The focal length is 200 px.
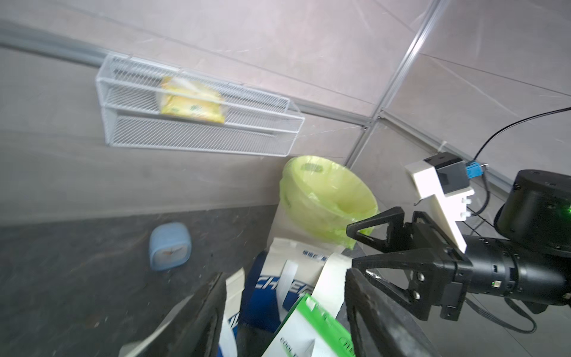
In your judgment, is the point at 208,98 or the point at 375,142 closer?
the point at 208,98

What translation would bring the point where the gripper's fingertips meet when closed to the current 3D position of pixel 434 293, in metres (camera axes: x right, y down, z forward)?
(0.141, 0.058, 0.093)

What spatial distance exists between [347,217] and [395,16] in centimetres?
63.6

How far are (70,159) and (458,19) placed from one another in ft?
3.851

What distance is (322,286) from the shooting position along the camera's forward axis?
0.400 meters

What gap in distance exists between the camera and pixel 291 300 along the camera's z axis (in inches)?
17.17

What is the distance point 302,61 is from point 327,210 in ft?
1.371

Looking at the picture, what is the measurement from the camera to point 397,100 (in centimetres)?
79.7

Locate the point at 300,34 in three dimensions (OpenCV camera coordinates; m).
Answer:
(0.042, -0.350, 0.548)

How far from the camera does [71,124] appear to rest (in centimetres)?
45.3

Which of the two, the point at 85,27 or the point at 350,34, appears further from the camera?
the point at 350,34

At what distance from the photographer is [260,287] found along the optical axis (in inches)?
16.35

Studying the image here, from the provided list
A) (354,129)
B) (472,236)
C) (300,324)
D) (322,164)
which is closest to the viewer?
(472,236)

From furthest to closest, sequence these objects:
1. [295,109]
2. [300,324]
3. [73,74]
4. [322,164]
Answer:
[322,164] > [295,109] > [73,74] > [300,324]

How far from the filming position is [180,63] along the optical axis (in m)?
0.471

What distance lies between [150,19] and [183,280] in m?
0.566

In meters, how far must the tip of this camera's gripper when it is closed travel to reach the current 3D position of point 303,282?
0.375

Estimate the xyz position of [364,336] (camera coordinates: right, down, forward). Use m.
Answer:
(0.028, 0.055, 0.071)

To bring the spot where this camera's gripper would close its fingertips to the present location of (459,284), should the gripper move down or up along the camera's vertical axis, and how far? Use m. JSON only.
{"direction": "down", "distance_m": 0.049}

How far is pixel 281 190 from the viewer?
1.850 feet

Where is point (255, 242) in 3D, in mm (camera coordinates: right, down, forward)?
(-101, 228, 685)

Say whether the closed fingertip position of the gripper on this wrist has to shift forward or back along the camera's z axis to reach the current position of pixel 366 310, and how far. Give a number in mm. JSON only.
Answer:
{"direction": "back", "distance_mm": 26}

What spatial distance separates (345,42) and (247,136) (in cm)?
41.1

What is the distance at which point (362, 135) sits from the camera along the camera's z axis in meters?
0.901

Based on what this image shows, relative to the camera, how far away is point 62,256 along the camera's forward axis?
1.547 ft

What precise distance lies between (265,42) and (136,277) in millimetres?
642

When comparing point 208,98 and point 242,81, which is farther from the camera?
point 242,81
